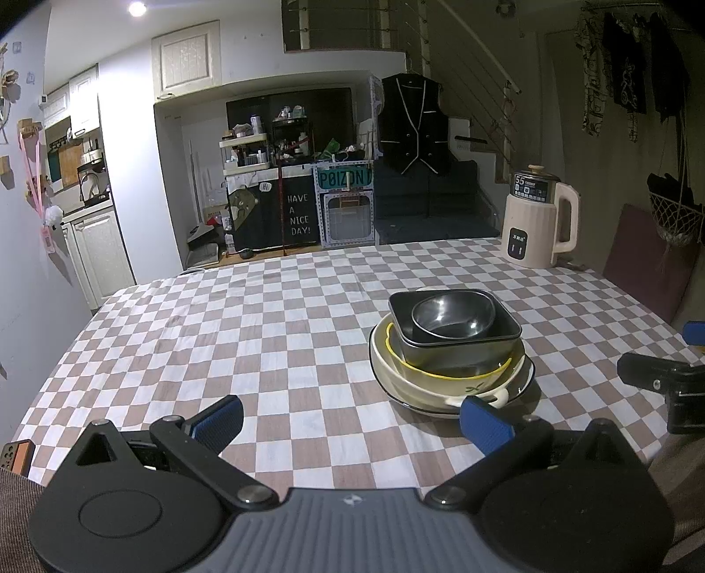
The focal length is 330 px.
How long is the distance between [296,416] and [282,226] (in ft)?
6.796

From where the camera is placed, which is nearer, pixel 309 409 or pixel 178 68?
pixel 309 409

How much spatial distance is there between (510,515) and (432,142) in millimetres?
2341

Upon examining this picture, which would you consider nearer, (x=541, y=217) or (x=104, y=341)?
(x=104, y=341)

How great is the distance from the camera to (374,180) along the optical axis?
6.733ft

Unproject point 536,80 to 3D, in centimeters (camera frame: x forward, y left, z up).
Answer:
(201.1, -167.1, 217.5)

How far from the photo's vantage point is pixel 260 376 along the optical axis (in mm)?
426

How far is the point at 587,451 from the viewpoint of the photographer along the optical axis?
0.223 ft

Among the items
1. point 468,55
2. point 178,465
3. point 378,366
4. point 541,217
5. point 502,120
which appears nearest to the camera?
point 178,465

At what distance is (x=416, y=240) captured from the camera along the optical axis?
1960mm

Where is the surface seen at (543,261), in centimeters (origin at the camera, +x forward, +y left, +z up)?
(65.8, -44.2, 13.9)

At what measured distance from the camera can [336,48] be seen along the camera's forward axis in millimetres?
1557

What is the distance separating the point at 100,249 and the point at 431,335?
8.594 ft

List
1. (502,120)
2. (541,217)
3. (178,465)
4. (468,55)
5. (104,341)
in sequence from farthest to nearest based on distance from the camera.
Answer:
(502,120) → (468,55) → (541,217) → (104,341) → (178,465)

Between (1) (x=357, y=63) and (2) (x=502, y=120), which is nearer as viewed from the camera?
(1) (x=357, y=63)

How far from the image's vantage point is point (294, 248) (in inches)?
91.16

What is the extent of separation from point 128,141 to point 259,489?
2.469m

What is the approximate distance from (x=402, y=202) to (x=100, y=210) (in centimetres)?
221.3

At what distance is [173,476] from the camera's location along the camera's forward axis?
0.200 feet

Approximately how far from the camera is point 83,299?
1.042 metres

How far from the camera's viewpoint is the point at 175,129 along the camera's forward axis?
190.3 centimetres

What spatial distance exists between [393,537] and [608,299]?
72.2cm

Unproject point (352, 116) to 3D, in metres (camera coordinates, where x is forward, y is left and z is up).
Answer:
(2.200, -0.007, 1.588)
